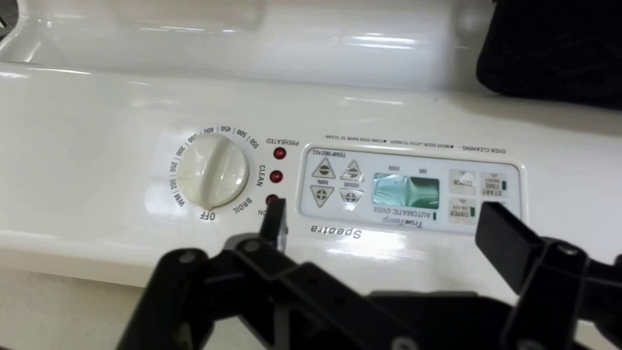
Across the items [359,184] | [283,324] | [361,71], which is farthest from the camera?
[361,71]

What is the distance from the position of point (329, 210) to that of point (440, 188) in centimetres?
7.7

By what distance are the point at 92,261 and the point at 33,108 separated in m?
0.138

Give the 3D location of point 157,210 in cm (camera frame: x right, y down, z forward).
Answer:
(-11.1, 2.4, 25.3)

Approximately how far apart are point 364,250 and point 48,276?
1.400 feet

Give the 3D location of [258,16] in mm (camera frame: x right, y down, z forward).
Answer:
(-58, -169, 376)

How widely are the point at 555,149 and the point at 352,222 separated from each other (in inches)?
5.75

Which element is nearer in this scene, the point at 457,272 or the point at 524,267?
the point at 524,267

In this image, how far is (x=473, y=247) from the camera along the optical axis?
0.229 metres

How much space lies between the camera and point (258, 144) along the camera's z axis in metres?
0.259

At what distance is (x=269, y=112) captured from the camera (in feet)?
0.869

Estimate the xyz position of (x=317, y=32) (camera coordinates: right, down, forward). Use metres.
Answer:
(0.004, -0.150, 0.373)

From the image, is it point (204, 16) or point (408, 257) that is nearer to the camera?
point (408, 257)

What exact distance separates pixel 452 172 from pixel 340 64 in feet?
0.580

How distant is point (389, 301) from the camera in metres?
0.092

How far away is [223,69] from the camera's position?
37.7 centimetres

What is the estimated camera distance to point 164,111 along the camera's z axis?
0.897 feet

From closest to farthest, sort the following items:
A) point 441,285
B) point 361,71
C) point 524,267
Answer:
point 524,267 → point 441,285 → point 361,71

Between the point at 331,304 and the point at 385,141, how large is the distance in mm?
183

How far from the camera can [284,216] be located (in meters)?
0.144

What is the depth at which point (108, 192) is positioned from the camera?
26.1 cm

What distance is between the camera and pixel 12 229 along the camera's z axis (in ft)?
0.852

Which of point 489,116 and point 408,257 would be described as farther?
point 489,116
